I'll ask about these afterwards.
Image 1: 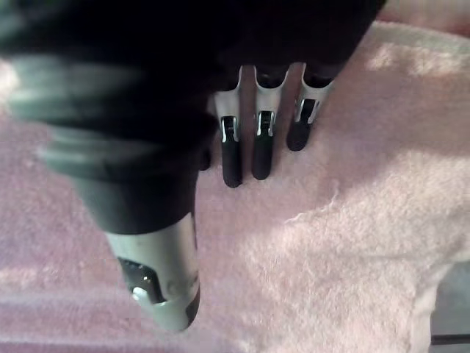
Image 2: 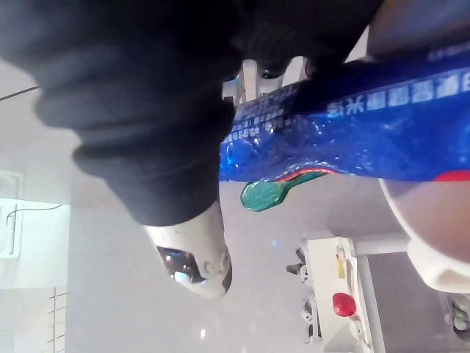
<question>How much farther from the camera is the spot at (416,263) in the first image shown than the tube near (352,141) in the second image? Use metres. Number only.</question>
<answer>0.084</answer>
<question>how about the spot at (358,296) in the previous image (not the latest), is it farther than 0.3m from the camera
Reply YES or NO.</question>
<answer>NO</answer>
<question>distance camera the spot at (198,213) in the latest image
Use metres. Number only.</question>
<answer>0.079</answer>
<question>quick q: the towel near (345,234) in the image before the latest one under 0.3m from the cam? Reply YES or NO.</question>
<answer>YES</answer>
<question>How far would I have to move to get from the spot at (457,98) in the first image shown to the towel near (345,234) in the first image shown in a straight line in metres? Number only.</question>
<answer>0.102</answer>
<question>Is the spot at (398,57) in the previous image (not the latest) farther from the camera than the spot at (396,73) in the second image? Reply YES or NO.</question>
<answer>YES</answer>
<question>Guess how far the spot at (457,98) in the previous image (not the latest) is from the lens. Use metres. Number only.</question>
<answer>0.125</answer>
